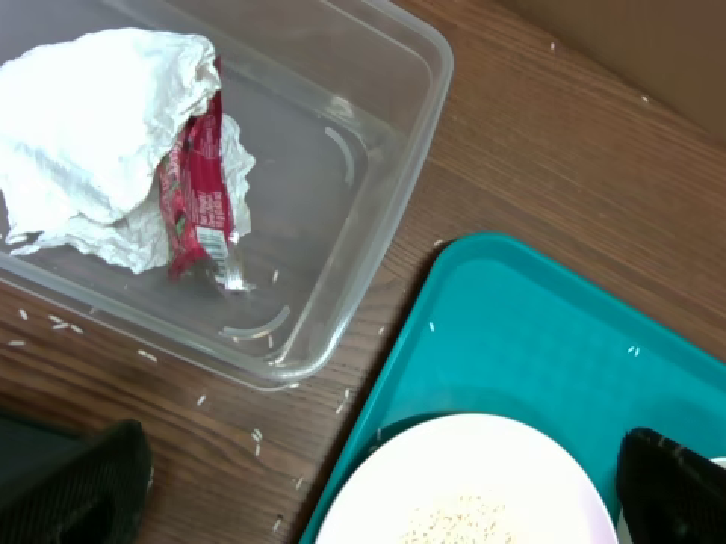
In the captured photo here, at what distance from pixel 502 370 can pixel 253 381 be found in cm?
15.7

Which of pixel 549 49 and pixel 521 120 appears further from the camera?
pixel 549 49

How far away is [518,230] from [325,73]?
0.169m

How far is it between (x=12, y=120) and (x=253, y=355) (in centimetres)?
16.8

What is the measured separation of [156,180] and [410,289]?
160 millimetres

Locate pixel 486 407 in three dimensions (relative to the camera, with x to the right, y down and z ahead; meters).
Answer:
(0.078, 0.086, 0.308)

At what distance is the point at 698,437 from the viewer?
339 millimetres

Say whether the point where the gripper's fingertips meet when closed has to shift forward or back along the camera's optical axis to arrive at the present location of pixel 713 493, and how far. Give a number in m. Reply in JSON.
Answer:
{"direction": "back", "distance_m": 0.028}

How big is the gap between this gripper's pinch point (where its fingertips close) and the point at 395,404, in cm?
20.5

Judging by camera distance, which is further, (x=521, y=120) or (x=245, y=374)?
(x=521, y=120)

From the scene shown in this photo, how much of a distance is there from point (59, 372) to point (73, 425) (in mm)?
28

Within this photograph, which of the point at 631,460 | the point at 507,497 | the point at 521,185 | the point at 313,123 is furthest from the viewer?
the point at 521,185

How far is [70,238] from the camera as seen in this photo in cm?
25.2

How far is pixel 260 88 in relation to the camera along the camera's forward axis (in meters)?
0.321

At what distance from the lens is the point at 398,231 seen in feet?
1.067

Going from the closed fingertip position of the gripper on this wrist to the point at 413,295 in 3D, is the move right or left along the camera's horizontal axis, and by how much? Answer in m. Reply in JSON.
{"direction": "right", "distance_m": 0.029}

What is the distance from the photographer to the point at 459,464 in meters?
0.284

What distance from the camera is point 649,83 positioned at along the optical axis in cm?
40.3

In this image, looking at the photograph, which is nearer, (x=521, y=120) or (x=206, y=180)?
(x=206, y=180)

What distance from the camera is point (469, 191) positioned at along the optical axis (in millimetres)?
346

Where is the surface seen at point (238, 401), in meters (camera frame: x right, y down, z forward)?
(-0.069, 0.072, 0.276)

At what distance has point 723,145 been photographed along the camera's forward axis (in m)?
0.419

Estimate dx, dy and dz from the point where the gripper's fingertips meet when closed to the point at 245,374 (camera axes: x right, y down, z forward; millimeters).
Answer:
(-69, 24, 185)

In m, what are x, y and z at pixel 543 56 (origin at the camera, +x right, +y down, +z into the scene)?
(0.148, -0.176, 0.394)

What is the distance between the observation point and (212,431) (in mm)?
269

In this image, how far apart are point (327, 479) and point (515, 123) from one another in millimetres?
284

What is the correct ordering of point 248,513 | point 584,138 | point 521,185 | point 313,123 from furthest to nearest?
point 584,138 → point 521,185 → point 313,123 → point 248,513
